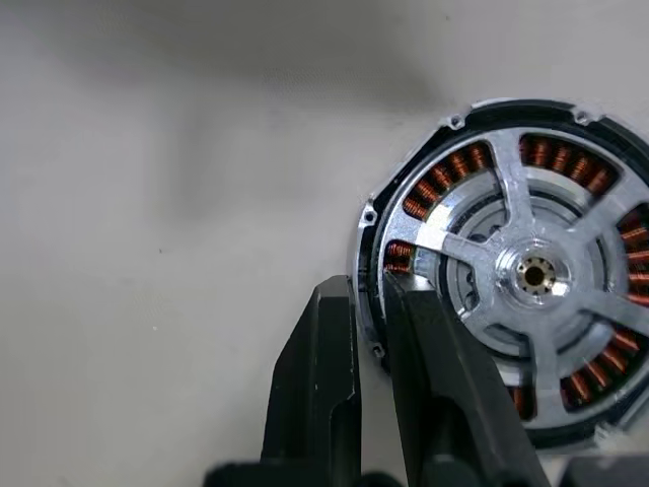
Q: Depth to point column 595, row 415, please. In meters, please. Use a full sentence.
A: Point column 595, row 415 lies at roughly 0.107 m from the camera.
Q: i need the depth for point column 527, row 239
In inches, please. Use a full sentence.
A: Point column 527, row 239 has a depth from the camera of 4.3 in.
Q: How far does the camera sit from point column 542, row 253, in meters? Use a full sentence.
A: The distance between the lens and point column 542, row 253 is 0.109 m.
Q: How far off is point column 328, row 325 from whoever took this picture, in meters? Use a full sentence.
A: Point column 328, row 325 sits 0.075 m from the camera.
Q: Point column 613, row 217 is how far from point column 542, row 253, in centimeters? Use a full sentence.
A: The 3D distance between point column 542, row 253 and point column 613, row 217 comes to 2.1 cm.
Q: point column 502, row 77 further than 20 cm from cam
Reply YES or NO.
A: NO
